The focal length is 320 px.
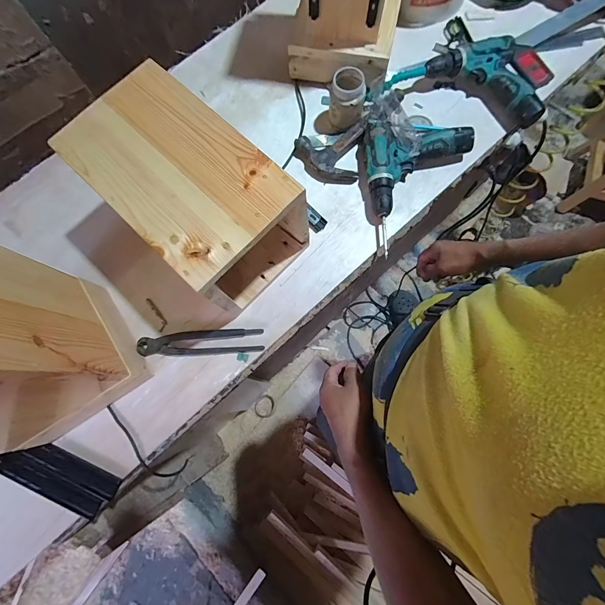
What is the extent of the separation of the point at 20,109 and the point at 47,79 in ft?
0.341

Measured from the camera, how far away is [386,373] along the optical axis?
0.379m

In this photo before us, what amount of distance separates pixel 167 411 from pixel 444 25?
983 millimetres

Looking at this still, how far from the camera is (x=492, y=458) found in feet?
0.626

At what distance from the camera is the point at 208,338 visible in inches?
22.49

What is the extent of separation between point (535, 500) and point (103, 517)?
0.730 meters

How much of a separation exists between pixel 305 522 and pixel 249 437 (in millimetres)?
341

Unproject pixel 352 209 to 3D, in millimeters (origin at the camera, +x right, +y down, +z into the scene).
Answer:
(98, -181, 627)

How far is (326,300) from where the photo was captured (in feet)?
1.965

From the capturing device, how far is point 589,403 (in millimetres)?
161

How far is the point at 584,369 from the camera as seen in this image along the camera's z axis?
0.175 m

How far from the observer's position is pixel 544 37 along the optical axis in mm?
668

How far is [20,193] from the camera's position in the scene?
0.645 metres

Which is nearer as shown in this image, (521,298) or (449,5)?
(521,298)

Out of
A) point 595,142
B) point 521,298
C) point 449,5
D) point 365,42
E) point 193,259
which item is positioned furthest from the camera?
point 595,142

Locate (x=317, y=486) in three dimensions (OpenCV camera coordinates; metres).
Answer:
(0.053, 0.640, 1.117)

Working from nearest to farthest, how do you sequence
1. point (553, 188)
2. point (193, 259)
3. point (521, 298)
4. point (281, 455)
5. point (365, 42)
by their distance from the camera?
point (521, 298), point (193, 259), point (365, 42), point (281, 455), point (553, 188)

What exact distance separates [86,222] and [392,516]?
2.326ft

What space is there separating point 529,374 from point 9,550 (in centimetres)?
78.1

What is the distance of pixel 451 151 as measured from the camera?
0.604 meters

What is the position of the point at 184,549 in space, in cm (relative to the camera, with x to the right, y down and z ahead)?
(-32.3, 67.5, 87.6)

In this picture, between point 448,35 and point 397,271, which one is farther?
point 397,271

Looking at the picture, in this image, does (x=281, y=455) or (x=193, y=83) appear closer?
(x=193, y=83)
